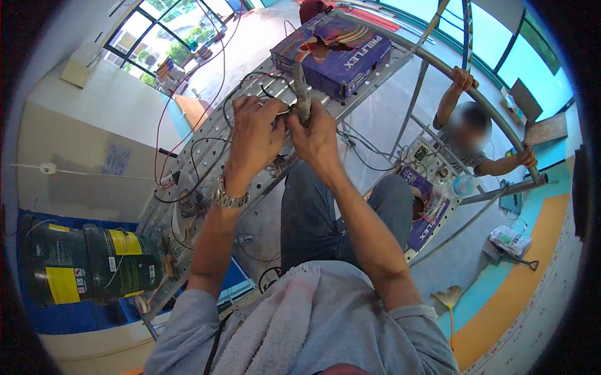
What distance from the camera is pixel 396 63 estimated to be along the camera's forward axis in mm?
438

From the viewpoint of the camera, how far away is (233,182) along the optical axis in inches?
11.48

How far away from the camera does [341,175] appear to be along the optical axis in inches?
12.00

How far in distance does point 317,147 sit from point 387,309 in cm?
30.2

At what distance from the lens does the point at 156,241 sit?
1.999ft

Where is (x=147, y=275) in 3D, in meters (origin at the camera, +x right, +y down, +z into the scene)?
(-0.552, 0.318, 0.509)

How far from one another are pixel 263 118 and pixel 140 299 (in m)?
1.045

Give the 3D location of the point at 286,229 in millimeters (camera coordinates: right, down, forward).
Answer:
(-23, 122, 592)

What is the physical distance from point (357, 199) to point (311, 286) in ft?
0.581

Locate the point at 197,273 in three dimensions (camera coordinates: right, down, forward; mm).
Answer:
(-192, 165, 322)

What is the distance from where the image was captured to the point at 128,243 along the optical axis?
47.5cm

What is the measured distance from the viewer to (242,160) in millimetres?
281

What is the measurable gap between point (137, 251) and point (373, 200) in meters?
0.865

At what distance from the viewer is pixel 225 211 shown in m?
0.305

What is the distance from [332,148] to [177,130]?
7.524 feet

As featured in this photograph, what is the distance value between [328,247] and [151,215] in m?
0.712

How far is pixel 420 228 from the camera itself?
0.635 meters

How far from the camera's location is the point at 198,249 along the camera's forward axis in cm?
32.6

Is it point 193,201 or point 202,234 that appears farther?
point 193,201

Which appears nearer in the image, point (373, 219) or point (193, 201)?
point (373, 219)
